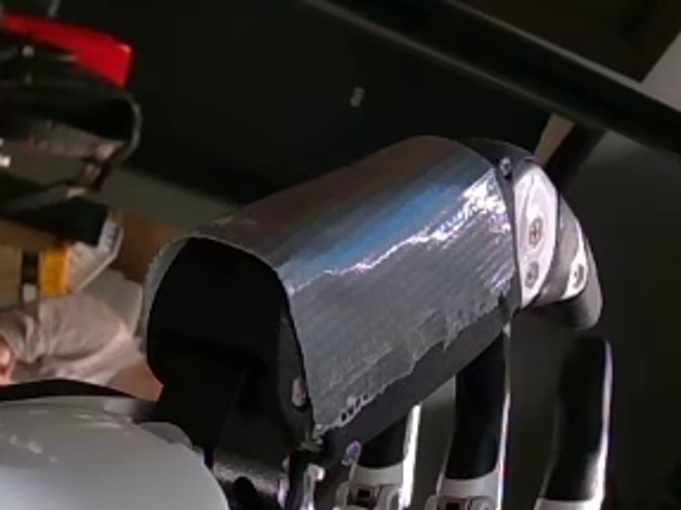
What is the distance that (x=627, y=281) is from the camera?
12.629ft

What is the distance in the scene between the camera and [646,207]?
356.9 cm

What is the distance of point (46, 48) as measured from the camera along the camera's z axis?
73.89 inches

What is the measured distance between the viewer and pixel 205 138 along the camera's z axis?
144.70 inches

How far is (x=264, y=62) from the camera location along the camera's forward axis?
3.454 m

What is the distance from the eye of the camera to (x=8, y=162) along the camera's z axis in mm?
2179

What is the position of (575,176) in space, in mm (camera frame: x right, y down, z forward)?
(891, -296, 3482)

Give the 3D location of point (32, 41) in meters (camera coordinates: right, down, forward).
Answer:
(-0.591, -0.411, 1.884)

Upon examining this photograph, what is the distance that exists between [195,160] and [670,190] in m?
1.847

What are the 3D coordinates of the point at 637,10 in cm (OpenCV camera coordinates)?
(103.3, -85.2, 319.0)

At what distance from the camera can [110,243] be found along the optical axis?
166.59 inches

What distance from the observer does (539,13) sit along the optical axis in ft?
10.293

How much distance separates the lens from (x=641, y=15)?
3.189m
